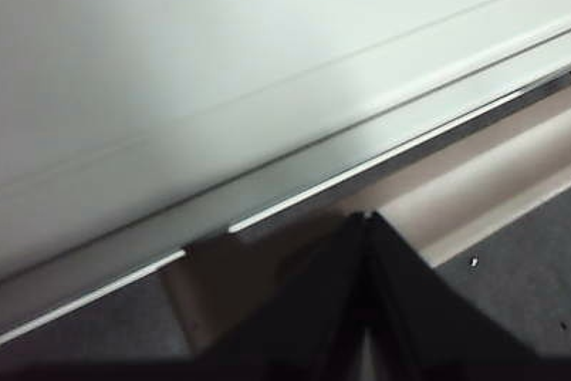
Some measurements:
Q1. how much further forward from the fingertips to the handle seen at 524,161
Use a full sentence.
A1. Depth-wise, along the approach, the handle seen at 524,161 lies in front of the fingers by 3.3 centimetres.

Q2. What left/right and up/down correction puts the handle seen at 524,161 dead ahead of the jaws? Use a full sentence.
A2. Pointing the fingers straight at the handle seen at 524,161 calls for a shift of 3.7 centimetres to the right and 0.5 centimetres up.

